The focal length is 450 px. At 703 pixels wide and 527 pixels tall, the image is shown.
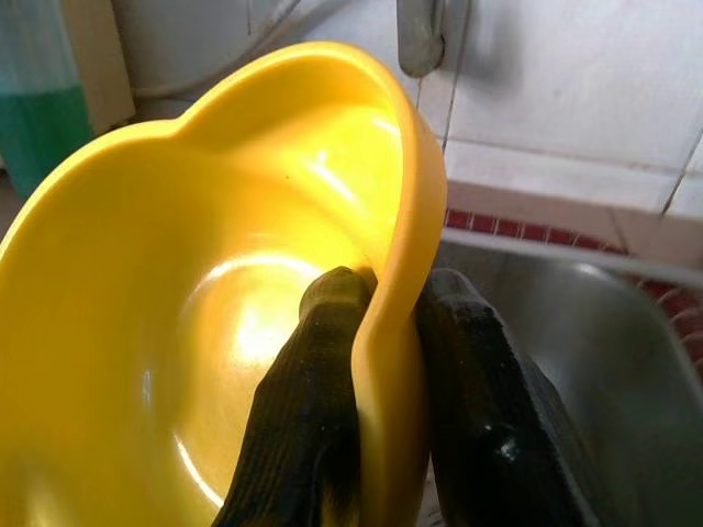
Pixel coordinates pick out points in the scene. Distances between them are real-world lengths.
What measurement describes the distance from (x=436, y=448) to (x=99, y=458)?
4.34 inches

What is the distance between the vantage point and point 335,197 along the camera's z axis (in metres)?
0.103

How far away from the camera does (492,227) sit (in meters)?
0.344

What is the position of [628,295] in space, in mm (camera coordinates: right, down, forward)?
(186, 24, 295)

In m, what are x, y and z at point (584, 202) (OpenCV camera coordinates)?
(0.206, -0.051, 0.388)

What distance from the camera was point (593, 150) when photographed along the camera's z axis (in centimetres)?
36.7

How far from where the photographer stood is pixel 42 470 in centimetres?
12.0

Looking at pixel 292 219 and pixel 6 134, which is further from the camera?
pixel 6 134

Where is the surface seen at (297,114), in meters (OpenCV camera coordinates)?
(-0.012, -0.031, 0.094)

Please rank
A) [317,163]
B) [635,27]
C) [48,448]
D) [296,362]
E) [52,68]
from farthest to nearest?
[635,27], [52,68], [48,448], [317,163], [296,362]

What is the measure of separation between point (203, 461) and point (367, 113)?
0.350 ft

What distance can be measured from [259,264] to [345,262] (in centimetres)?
3.0

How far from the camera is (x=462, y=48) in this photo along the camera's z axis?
356 millimetres

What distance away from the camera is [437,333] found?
0.067 m

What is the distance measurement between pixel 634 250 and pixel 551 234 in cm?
5.7

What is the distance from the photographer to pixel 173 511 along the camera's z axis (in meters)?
0.124

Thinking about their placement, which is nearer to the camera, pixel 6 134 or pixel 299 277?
pixel 299 277

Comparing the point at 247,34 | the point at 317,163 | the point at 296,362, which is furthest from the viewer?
the point at 247,34

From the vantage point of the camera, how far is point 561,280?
1.059 ft

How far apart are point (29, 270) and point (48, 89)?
0.225 m

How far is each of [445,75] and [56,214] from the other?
333 millimetres

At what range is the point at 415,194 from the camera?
0.062 metres

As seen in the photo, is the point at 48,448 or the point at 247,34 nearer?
the point at 48,448
